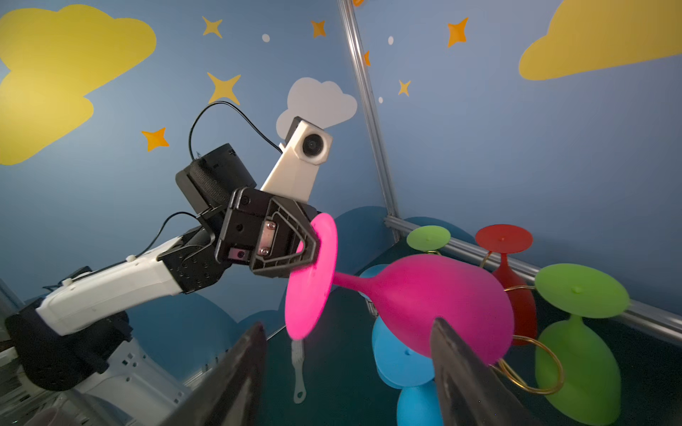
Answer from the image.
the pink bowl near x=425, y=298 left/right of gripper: right
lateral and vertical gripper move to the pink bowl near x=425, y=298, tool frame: right: 2.4 inches / down: 2.1 inches
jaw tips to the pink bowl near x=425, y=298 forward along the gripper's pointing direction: 2.4 inches
